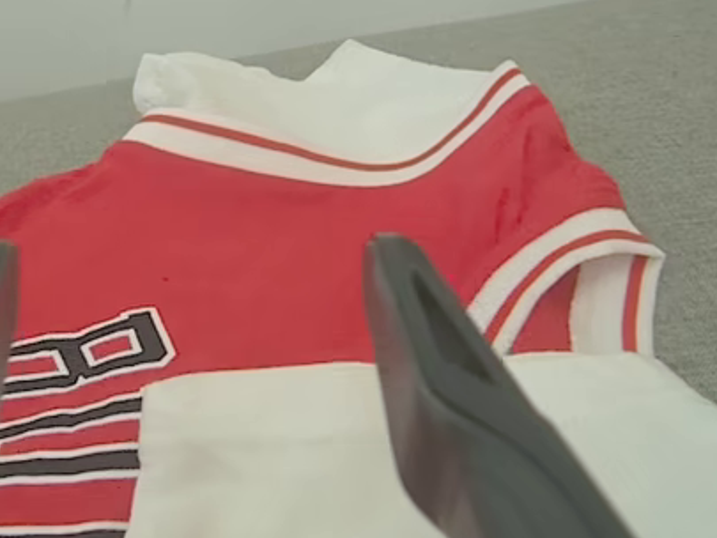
How far is the spot at (22, 510) from where the picture was taken?
a. 32 centimeters
b. 14 centimeters
c. 21 centimeters
d. 48 centimeters
c. 21 centimeters
Can you estimate how far the spot at (434, 441) is from the spot at (197, 533)?
a. 12 centimeters
b. 6 centimeters
c. 25 centimeters
d. 51 centimeters
a. 12 centimeters
Tell me the distance from the viewpoint to the spot at (328, 243).
a. 18 centimeters
b. 28 centimeters
b. 28 centimeters
